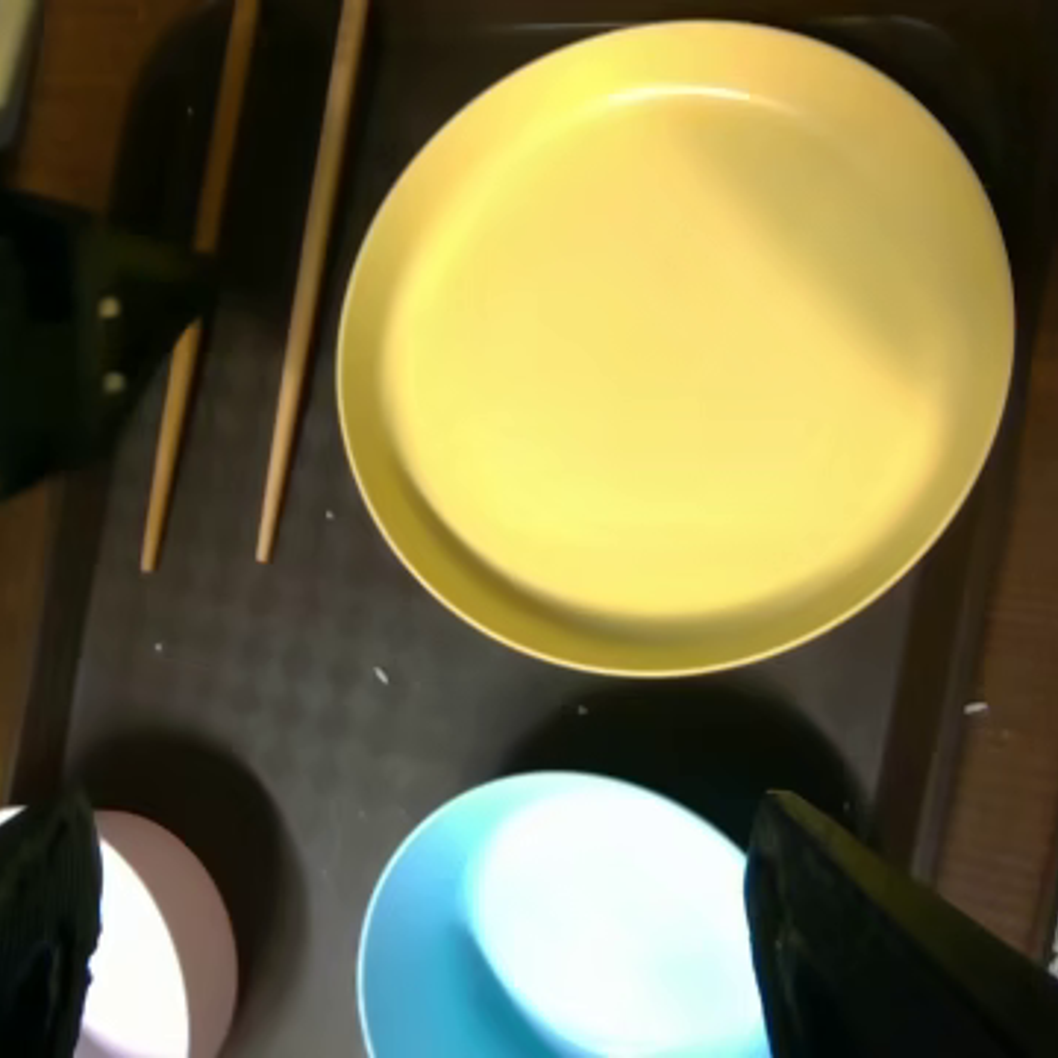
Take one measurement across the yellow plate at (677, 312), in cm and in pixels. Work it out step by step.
Physical size ~ 18.4 cm
Opposite edges: (342, 349), (1009, 349)
Size in pixels = 1009 - 342 = 667 px
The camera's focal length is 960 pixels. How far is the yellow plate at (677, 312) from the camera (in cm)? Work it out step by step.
Depth = focal length * physical size / size in pixels = 960 * 18.4 / 667 = 26.5 cm
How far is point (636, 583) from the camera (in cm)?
28.0
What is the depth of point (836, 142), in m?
0.263
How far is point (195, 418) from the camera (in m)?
0.345
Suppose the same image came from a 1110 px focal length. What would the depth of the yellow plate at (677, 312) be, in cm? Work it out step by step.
Depth = focal length * physical size / size in pixels = 1110 * 18.4 / 667 = 30.6 cm
